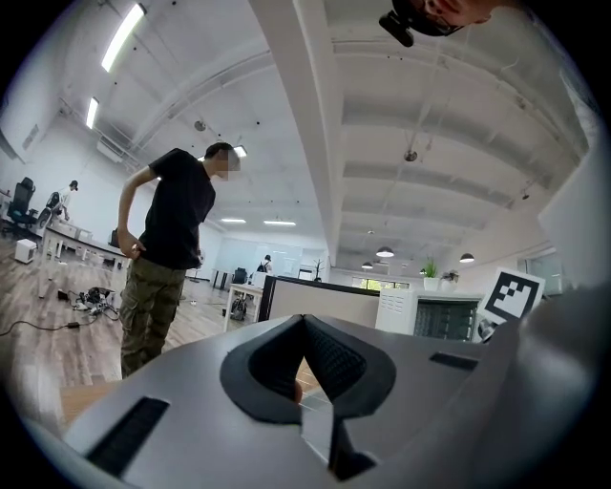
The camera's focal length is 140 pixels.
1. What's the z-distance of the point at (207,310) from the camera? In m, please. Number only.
2.387
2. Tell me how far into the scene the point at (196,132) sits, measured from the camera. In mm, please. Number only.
2375
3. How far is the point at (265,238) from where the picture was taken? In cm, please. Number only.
580.2
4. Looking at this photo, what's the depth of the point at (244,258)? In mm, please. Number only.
5553
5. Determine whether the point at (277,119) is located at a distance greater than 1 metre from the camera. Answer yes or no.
Yes
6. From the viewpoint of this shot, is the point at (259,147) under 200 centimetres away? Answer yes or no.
No
